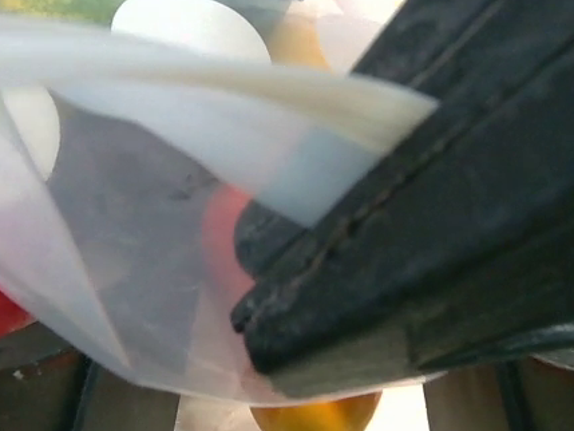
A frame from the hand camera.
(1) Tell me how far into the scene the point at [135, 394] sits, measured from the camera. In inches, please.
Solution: The camera is 4.0 inches from the point at [135, 394].
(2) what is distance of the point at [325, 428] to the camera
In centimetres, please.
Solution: Estimated at 11.0 centimetres.
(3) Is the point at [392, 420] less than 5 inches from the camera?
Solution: no
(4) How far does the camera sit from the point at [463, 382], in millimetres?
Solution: The point at [463, 382] sits about 99 millimetres away.
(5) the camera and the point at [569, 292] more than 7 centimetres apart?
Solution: no
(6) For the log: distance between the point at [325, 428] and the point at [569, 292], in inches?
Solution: They're about 3.3 inches apart.
